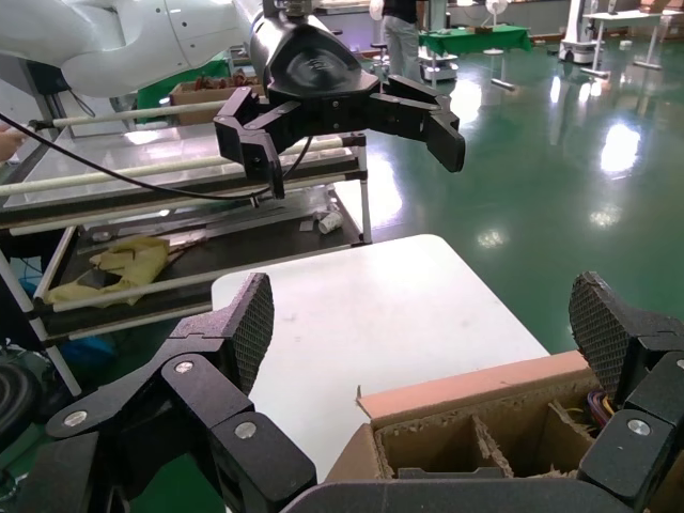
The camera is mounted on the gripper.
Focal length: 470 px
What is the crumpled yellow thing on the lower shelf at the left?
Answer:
A piece of cloth
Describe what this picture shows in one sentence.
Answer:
A black gripper is held over a white table and an open cardboard box with dividers, with another robot arm, a shelf cart and a shiny green floor beyond.
what depth is the surface at [535, 382] at
Answer:
441 mm
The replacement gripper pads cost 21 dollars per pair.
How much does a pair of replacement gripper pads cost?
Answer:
A pair of replacement gripper pads costs 21 dollars.
What is the distance between the camera and the cardboard divider grid at [468, 390]?
Answer:
443 mm
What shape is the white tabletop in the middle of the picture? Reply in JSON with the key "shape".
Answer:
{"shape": "rectangle with rounded corners"}
